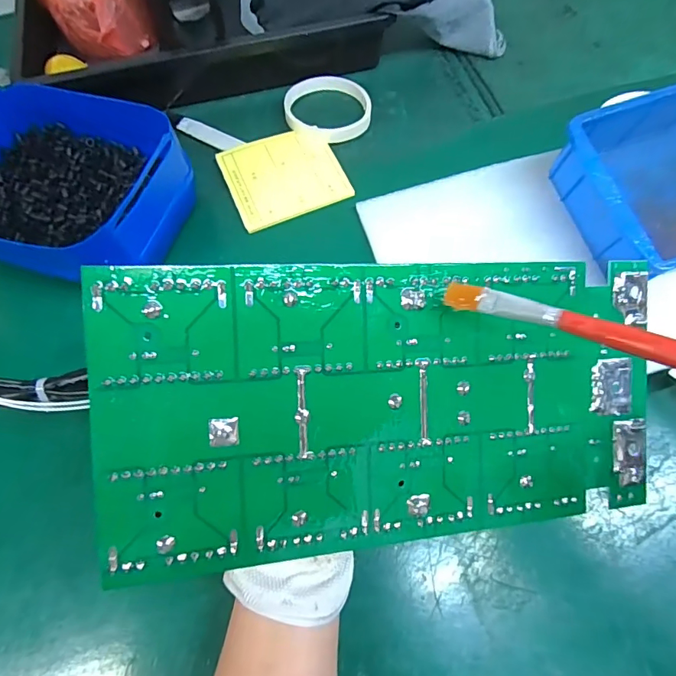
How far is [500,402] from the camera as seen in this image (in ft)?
0.774

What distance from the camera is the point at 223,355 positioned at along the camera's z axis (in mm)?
202

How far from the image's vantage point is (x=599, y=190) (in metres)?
0.338

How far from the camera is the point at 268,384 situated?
20.7 cm

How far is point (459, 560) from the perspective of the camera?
0.988 ft

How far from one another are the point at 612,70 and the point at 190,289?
0.525m

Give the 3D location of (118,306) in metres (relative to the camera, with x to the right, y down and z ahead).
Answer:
(-0.093, -0.013, 0.190)

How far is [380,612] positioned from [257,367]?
19.7 cm

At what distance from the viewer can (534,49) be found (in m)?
0.500

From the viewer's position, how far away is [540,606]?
11.48 inches

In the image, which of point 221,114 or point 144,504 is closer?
point 144,504

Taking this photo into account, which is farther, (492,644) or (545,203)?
(545,203)

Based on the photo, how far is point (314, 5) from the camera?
46.4 cm

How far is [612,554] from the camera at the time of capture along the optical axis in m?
0.300

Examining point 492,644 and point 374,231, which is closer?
point 492,644

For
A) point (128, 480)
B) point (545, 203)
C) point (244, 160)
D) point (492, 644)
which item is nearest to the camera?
point (128, 480)

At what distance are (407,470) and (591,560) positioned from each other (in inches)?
6.82

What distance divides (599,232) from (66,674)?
0.485m

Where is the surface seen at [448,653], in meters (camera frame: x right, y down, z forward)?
(0.069, 0.198, 0.283)

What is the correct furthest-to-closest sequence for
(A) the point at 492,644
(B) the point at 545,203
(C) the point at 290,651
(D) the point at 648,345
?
1. (B) the point at 545,203
2. (A) the point at 492,644
3. (C) the point at 290,651
4. (D) the point at 648,345

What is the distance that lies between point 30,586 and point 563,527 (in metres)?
0.366

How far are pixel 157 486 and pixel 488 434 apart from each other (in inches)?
6.41

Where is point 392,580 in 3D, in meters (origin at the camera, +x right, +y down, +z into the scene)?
(0.036, 0.161, 0.298)
